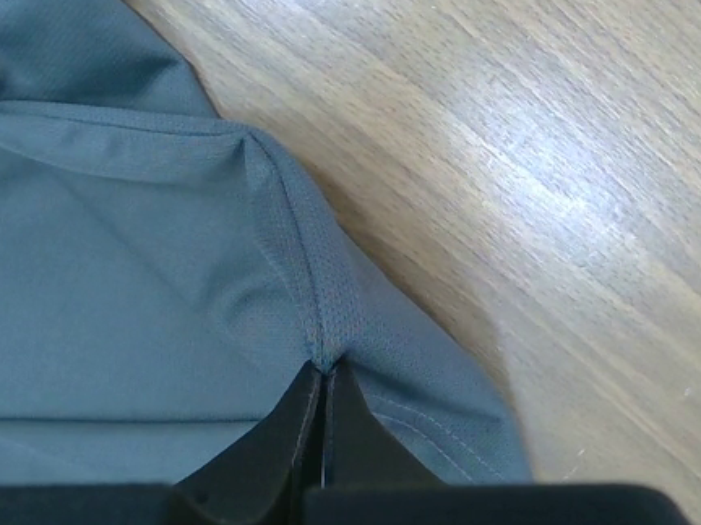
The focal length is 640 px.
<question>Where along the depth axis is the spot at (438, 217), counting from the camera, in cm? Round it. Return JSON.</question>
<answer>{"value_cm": 20}</answer>
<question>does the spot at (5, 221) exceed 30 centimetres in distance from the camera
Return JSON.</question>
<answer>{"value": false}</answer>
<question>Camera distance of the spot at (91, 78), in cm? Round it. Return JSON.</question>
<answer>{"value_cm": 19}</answer>
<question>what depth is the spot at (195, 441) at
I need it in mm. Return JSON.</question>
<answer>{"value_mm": 222}</answer>
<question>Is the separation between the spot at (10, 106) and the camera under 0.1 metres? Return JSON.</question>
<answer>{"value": false}</answer>
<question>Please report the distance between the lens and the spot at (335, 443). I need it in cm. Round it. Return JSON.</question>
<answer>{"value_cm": 9}</answer>
